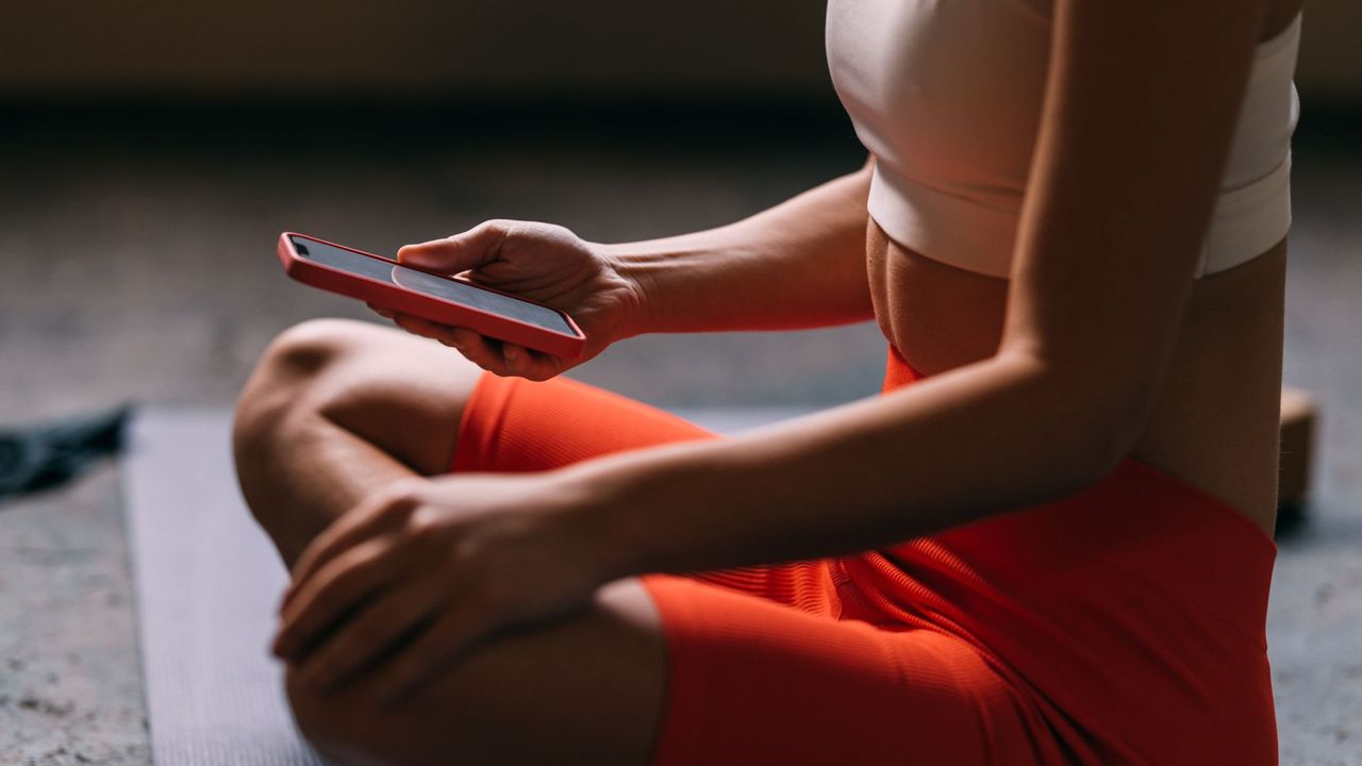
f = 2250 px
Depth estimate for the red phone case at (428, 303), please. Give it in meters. 0.886m
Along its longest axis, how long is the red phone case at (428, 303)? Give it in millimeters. 125mm
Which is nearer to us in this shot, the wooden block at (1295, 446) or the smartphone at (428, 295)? The smartphone
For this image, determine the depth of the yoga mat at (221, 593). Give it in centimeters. 137.1cm
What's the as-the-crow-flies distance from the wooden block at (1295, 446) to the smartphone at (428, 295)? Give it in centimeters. 83.7cm
